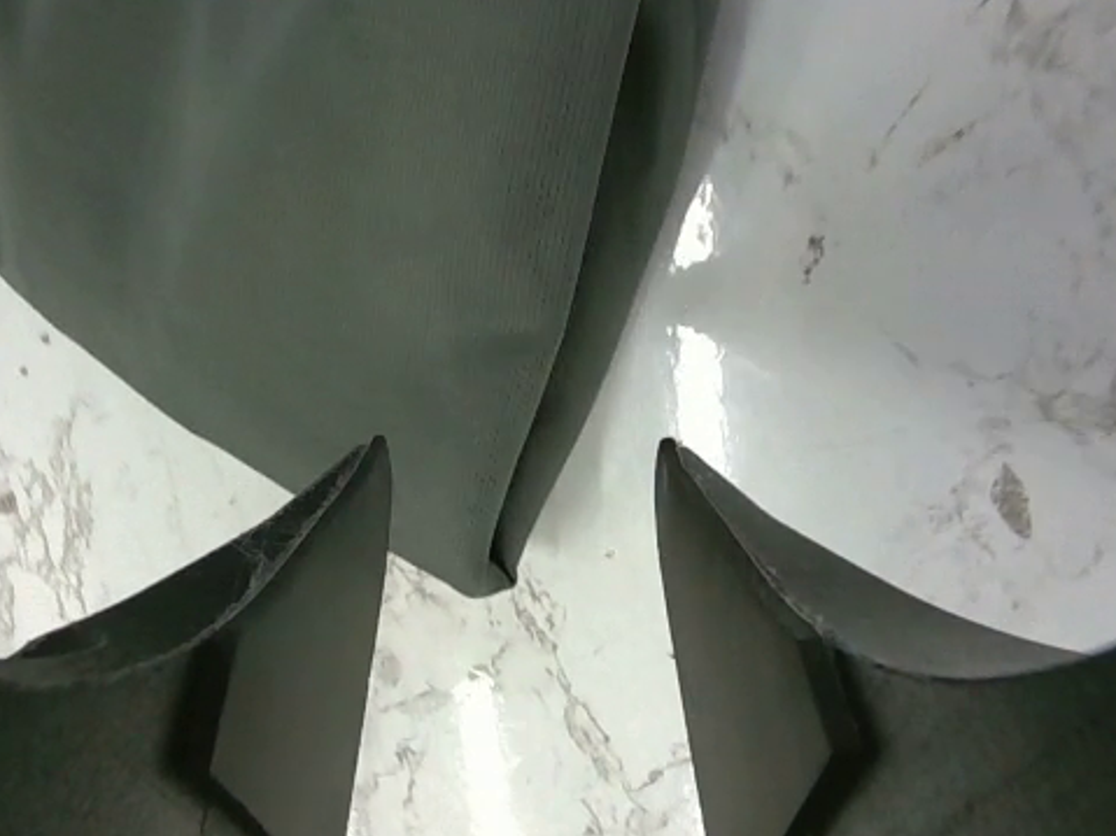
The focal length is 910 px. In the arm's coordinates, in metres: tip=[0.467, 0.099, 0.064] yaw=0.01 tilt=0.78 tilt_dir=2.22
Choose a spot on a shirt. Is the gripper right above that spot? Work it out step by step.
Shirt: pixel (283, 87)
Where the gripper would land: (645, 388)
Error right in the image ≈ -0.063 m
Error up in the image ≈ 0.062 m
Image right, in the arm's axes = (cos(yaw), sin(yaw)) = (cos(0.01), sin(0.01)) = (1.000, 0.010)
Image up, in the arm's axes = (-sin(yaw), cos(yaw)) = (-0.010, 1.000)
Move = error right × image right + error up × image up = -0.063 × (1.000, 0.010) + 0.062 × (-0.010, 1.000) = (-0.064, 0.061) m
Target = tip + move = (0.467, 0.099) + (-0.064, 0.061) = (0.403, 0.160) m
Distance to move = √((-0.064)² + 0.061²) = 0.088 m
Lined up (within 0.02 m)? 0.088 ≥ 0.02, so no
